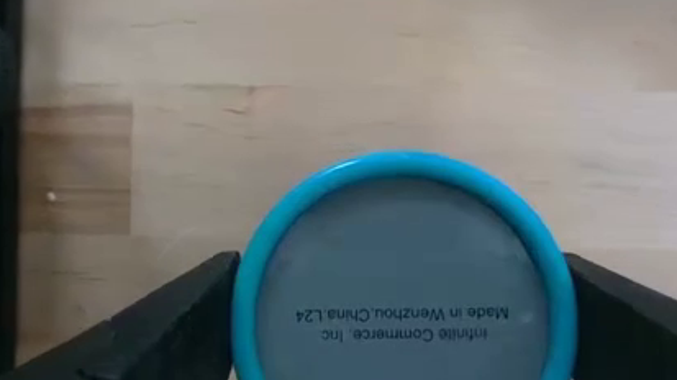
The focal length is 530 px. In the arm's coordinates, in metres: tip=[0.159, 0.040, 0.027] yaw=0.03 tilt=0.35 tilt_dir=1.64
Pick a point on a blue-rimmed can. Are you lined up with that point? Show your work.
Blue-rimmed can: at (397, 313)
Going straight down, the gripper lands at: (397, 276)
Error right in the image ~ -0.001 m
Error up in the image ~ -0.004 m
Image right, in the arm's axes = (cos(yaw), sin(yaw)) = (cos(0.03), sin(0.03)) = (1.000, 0.030)
Image up, in the arm's axes = (-sin(yaw), cos(yaw)) = (-0.030, 1.000)
Move = error right * image right + error up * image up = -0.001 * (1.000, 0.030) + (-0.004) * (-0.030, 1.000) = (-0.001, -0.004) m
New position = tip + move = (0.159, 0.040) + (-0.001, -0.004) = (0.158, 0.036) m
Length of the move = sqrt((-0.001)**2 + (-0.004)**2) = 0.004 m
Lined up (within 0.02 m)? 0.004 < 0.02, so yes
